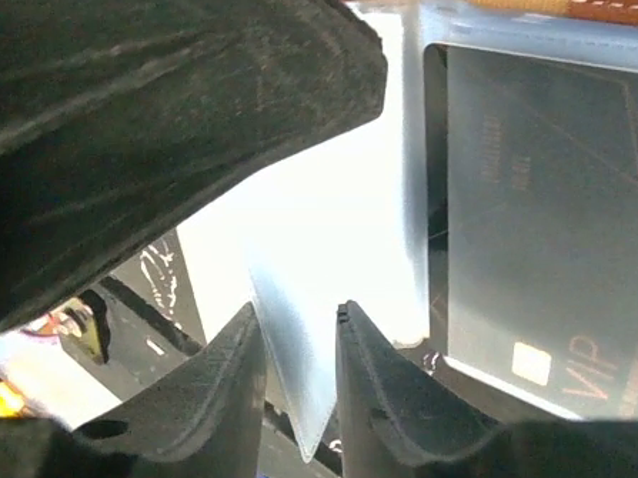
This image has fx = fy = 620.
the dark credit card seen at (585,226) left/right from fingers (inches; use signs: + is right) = +2
